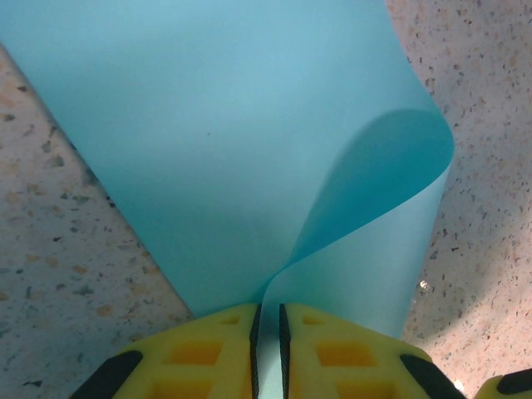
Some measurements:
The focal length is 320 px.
Is the paper @ (267, 139) at a distance of less than 70 mm from the tips of the gripper fingers?
a. No
b. Yes
Answer: b
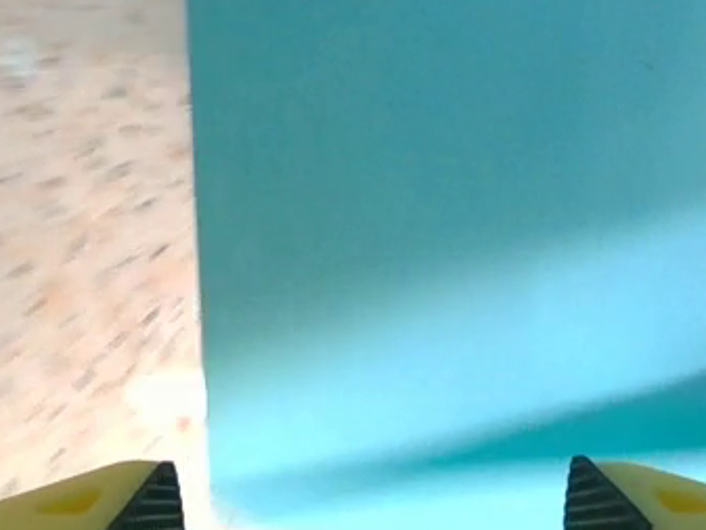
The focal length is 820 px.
Is the paper @ (493, 1) at a distance of less than 200 mm from the tips of the gripper fingers?
a. No
b. Yes
Answer: b
